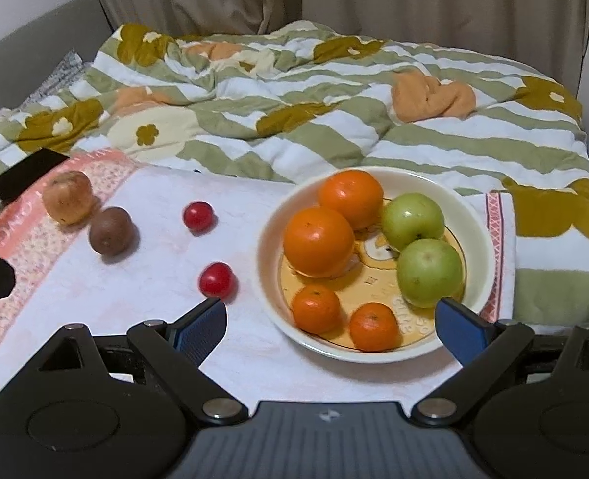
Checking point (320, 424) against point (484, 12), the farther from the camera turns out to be point (484, 12).
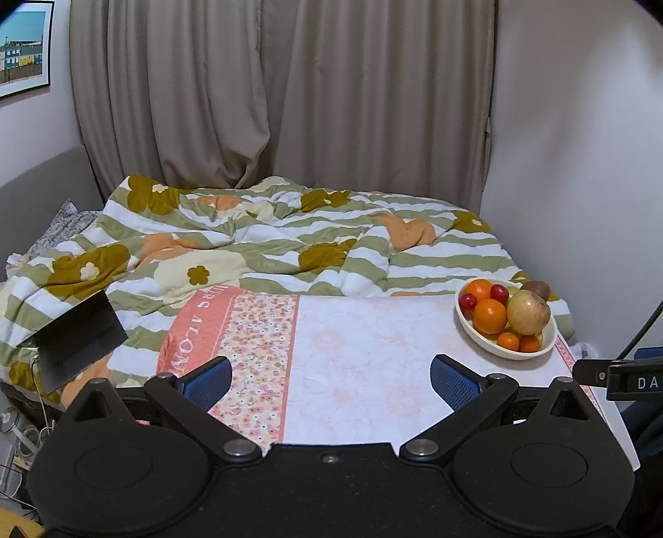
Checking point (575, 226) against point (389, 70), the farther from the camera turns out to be point (389, 70).
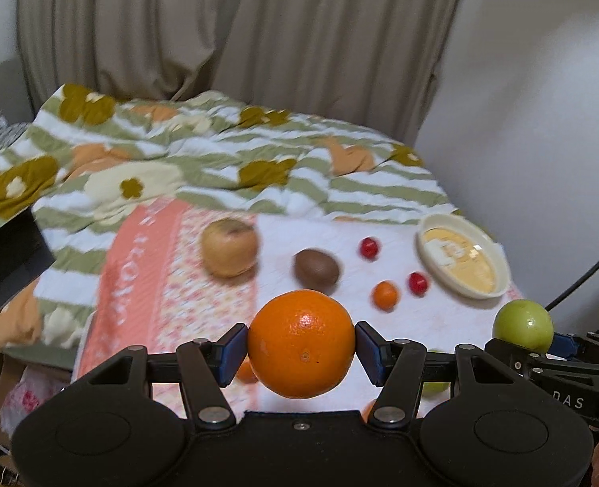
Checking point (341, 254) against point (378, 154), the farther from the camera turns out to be point (378, 154).
